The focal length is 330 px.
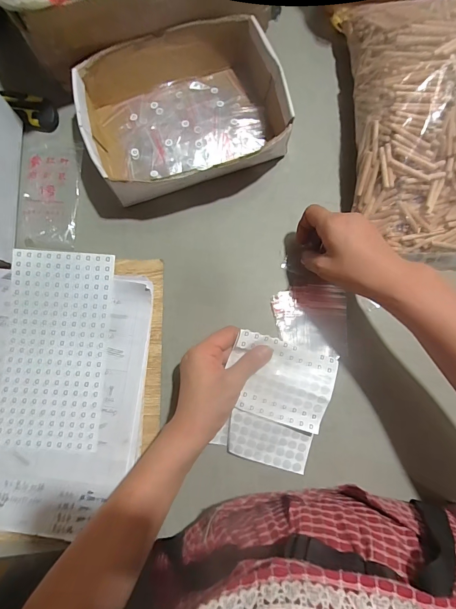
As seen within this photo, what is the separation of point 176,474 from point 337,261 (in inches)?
10.34

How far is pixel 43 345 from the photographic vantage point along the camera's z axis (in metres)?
0.408

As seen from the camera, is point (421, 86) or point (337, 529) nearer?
point (337, 529)

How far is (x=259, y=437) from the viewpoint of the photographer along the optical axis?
38.7 centimetres

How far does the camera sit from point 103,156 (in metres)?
0.438

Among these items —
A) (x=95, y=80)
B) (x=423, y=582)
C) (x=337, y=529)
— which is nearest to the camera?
(x=423, y=582)

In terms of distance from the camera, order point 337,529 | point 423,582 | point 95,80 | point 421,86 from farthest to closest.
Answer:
point 95,80 → point 421,86 → point 337,529 → point 423,582

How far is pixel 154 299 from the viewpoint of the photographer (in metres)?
0.417

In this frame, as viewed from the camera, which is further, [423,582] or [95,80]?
[95,80]

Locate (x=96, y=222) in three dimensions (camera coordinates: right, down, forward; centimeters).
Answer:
(-17.2, -10.7, 43.7)

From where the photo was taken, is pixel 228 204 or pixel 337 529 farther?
pixel 228 204

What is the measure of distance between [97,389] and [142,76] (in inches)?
16.18

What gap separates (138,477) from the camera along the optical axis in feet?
1.079

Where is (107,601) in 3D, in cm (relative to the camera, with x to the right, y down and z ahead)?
(-10.5, 25.8, 29.1)

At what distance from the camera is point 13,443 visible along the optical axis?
391mm

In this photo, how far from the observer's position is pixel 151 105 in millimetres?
455

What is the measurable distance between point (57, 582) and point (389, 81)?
612 millimetres

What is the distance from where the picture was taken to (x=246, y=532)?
315 millimetres

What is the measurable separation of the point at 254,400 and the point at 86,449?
0.204m

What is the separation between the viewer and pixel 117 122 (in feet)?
1.491

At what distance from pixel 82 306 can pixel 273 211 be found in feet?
0.888

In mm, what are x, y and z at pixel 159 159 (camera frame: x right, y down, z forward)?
(-91, -192, 442)

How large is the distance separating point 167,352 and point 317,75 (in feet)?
1.437
